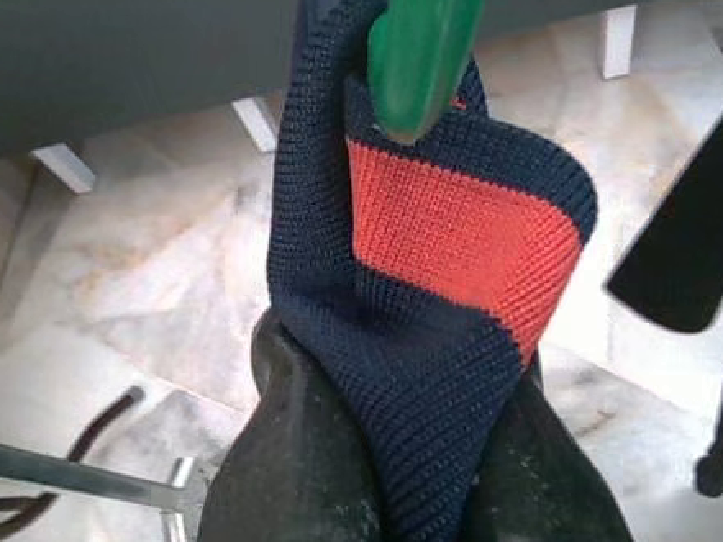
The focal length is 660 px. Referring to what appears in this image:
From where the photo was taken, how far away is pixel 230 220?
1096 mm

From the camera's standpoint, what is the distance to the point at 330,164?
0.276 ft

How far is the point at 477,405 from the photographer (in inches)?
2.51

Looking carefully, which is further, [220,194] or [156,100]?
[220,194]

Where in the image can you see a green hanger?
(435, 2)

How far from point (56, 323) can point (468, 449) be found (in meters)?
1.157

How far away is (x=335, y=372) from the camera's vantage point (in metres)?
0.072

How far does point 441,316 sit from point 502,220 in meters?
0.012

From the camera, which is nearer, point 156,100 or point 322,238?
point 322,238

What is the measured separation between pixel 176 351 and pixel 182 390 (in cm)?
6.8

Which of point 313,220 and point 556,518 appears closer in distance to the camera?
point 556,518

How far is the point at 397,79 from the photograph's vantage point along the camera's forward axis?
61 millimetres

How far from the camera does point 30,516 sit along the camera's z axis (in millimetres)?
751

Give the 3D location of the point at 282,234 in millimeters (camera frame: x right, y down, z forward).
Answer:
(-11, -5, 94)

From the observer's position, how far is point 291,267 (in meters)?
0.094

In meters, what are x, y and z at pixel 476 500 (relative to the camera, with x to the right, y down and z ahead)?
(0.010, 0.020, 0.058)

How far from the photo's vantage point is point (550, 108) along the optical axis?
102.2 cm

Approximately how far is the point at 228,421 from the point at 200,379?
3.44 inches
